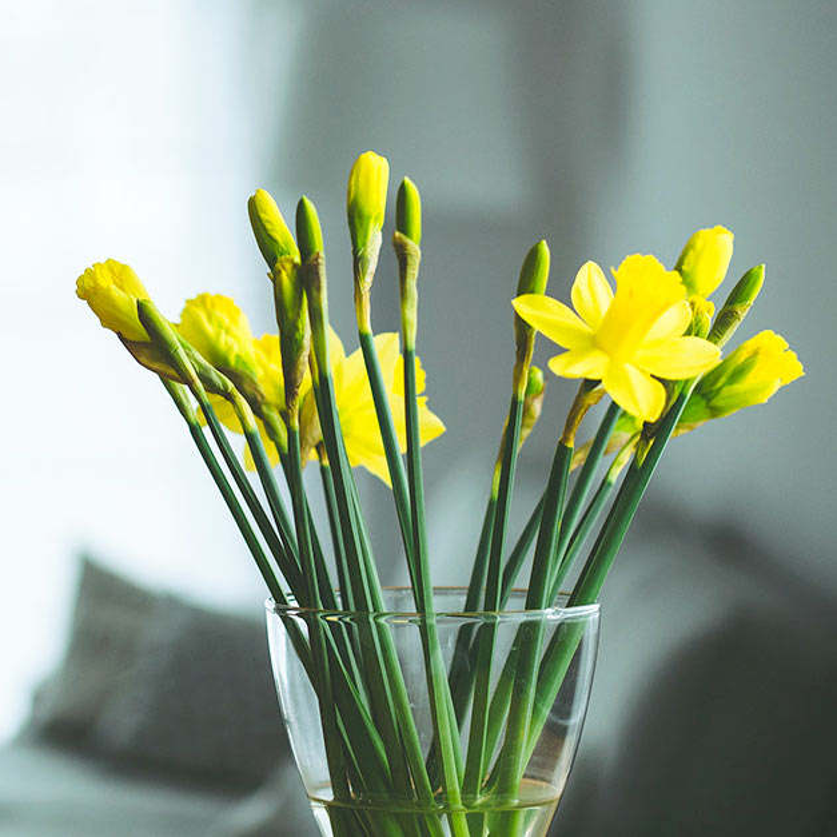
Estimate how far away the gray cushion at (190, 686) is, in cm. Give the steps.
Edges: (93, 731), (285, 731)
Physical span: about 24.4 cm
Span in pixels = 285 - 93 = 192 px
Focal length: about 2820 px
Depth = focal length * physical span / span in pixels = 2820 * 24.4 / 192 = 358.4 cm
